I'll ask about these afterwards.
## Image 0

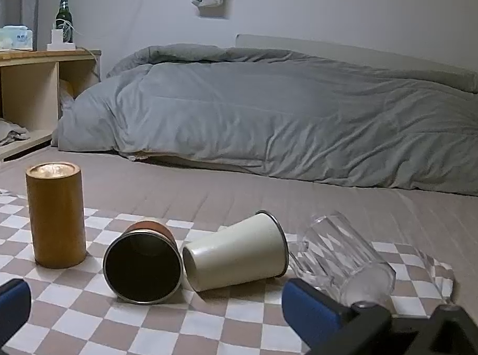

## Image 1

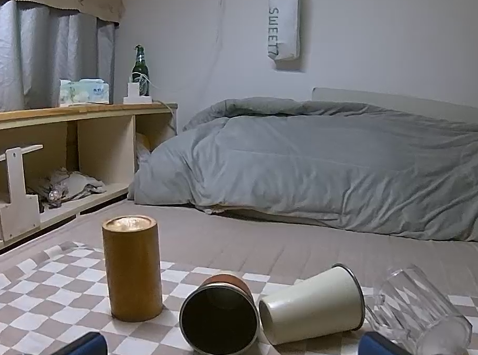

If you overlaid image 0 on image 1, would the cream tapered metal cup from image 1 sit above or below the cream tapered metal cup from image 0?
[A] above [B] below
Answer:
[B] below
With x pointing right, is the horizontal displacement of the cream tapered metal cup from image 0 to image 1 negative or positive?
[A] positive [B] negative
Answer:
[A] positive
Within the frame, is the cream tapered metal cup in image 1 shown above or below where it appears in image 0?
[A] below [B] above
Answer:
[A] below
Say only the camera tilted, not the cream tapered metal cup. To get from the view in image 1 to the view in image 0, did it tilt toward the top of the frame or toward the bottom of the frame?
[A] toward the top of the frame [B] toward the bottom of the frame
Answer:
[B] toward the bottom of the frame
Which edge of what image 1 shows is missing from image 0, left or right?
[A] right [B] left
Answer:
[B] left
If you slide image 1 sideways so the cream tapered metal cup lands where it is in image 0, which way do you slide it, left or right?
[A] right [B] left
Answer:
[B] left
